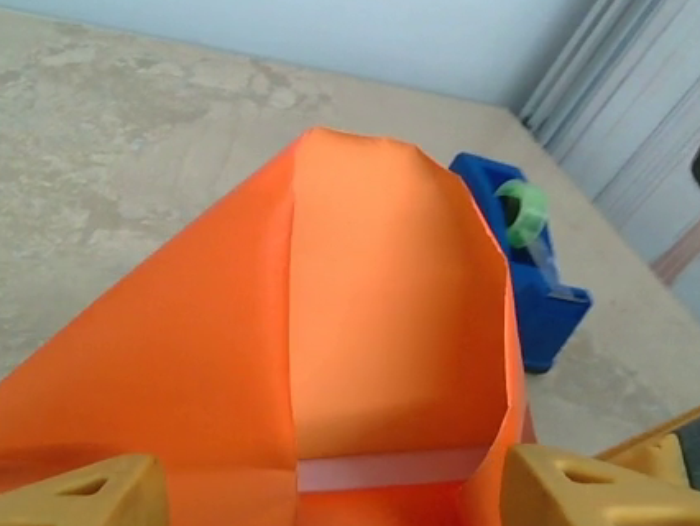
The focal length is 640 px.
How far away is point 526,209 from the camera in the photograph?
17.31 inches

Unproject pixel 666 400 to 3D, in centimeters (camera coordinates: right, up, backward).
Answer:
(23.5, -10.2, -48.6)

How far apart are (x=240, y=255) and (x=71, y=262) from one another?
0.262 metres

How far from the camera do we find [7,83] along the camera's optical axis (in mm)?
417

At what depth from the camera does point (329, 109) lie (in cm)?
58.6

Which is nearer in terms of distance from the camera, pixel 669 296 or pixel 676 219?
pixel 669 296

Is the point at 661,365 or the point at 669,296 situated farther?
the point at 669,296

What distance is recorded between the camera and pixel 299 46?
0.686 m

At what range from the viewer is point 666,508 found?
7.3cm

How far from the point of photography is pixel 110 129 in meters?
0.429

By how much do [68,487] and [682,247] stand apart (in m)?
0.724

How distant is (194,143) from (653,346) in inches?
15.70

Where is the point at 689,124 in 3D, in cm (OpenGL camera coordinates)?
(36.0, 14.8, -68.6)

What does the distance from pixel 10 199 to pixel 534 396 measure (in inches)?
13.41

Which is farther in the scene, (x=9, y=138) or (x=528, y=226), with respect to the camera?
(x=528, y=226)

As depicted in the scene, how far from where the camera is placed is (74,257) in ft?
1.112

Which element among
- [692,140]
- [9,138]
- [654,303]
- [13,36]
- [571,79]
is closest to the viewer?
[9,138]

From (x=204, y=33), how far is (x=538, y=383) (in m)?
0.457

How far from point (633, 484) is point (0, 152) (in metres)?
0.389

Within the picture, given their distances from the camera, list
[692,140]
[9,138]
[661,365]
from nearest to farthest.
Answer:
[9,138] → [661,365] → [692,140]

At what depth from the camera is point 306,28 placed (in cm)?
67.2

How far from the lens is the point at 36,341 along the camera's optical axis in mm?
295

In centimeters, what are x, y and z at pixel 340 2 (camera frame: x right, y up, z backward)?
(-1.0, 27.4, -66.6)
